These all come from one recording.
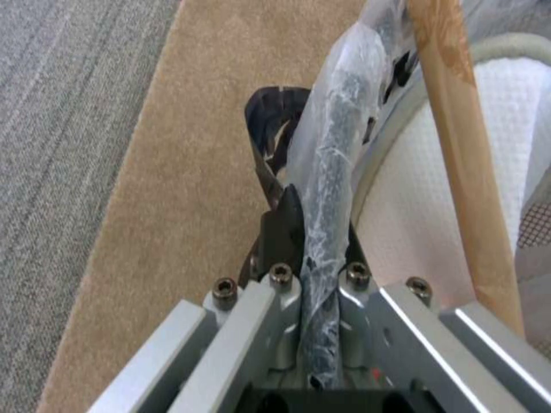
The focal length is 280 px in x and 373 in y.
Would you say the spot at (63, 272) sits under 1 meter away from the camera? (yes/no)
yes
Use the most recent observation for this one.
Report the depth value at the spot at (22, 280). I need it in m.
The depth is 0.381 meters.
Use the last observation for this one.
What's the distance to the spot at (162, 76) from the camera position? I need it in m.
Approximately 0.516 meters.
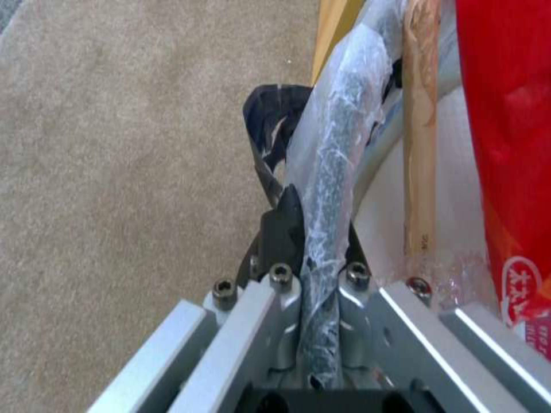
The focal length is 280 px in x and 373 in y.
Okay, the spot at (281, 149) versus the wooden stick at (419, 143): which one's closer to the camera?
That would be the wooden stick at (419, 143).
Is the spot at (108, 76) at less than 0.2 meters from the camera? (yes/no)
no
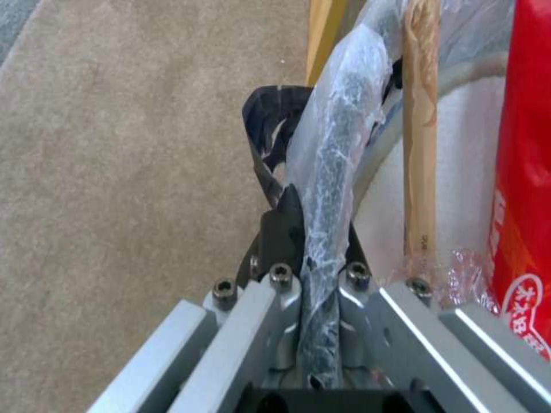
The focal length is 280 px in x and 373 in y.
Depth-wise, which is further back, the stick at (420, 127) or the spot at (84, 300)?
The spot at (84, 300), it's more distant.
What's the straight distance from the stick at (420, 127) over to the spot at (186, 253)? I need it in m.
~0.398 meters
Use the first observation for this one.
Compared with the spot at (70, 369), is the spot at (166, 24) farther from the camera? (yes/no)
yes
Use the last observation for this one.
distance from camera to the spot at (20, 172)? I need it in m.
0.443 meters.
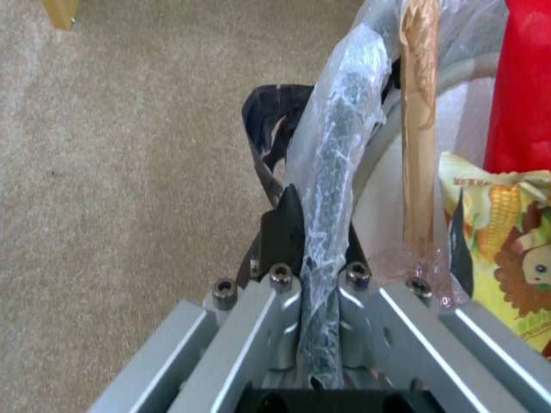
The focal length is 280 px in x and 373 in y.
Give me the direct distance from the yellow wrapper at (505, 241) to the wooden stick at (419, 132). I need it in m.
It comes to 0.060 meters.
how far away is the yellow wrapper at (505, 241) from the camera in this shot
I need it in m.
Somewhere near 0.132 meters.
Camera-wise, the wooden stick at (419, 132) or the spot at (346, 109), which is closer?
The spot at (346, 109).
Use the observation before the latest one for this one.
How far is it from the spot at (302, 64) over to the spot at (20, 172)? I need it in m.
They're about 0.543 meters apart.
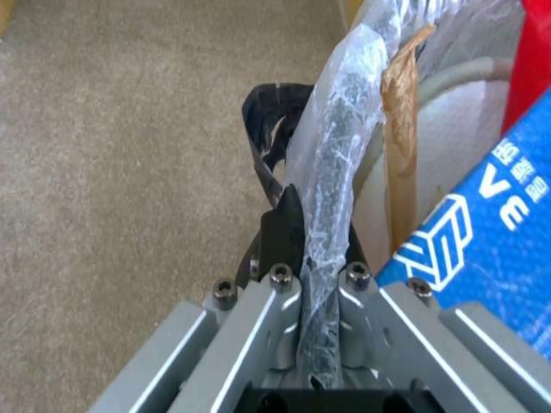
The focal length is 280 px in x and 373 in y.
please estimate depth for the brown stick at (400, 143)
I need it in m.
It's about 0.128 meters away.
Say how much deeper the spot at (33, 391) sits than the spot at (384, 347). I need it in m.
Around 0.265 meters, I think.
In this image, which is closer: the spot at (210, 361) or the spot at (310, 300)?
The closer one is the spot at (210, 361).
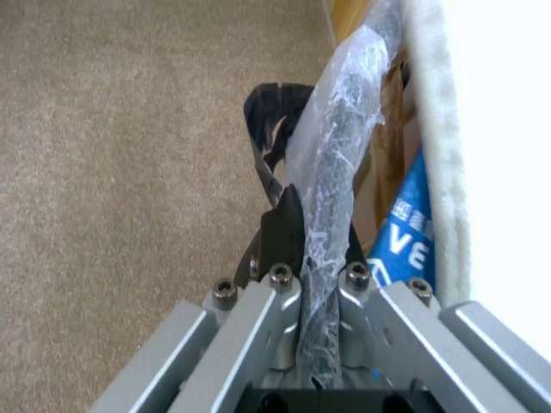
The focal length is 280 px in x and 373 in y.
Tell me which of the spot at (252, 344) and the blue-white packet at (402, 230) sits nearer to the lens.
The nearer one is the spot at (252, 344).
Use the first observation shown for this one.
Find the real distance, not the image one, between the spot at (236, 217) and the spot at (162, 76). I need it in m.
That's roughly 0.248 meters.
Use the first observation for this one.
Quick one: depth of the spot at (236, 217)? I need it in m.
I'd say 0.459 meters.
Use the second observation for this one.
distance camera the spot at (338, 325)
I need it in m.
Close to 0.095 meters.
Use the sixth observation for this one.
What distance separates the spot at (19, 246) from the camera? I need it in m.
Around 0.392 meters.
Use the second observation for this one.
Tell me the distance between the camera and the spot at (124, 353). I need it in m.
Roughly 0.382 meters.
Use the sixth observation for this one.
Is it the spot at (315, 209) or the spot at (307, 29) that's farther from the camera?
The spot at (307, 29) lies farther out.
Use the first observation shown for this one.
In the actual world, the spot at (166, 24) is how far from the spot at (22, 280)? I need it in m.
Roughly 0.410 meters.
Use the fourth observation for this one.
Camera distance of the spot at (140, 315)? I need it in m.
I'd estimate 0.390 meters.
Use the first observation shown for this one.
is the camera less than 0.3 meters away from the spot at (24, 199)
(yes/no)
no
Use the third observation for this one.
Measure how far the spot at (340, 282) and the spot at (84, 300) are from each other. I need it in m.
It comes to 0.430 meters.
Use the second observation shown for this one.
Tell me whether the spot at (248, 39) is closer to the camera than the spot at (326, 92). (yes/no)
no
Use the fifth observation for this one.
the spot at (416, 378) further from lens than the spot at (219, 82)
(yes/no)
no
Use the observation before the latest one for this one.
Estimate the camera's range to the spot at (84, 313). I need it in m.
That's 0.385 meters.
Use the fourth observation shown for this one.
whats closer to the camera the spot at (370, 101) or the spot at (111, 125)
Looks like the spot at (370, 101).
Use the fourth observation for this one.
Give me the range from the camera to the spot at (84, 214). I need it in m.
Depth: 0.415 meters.
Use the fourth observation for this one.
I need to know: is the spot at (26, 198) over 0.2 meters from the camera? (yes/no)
yes
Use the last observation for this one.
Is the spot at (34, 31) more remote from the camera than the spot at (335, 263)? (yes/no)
yes
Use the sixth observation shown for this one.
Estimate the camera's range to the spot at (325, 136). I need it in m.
Looks like 0.095 meters.
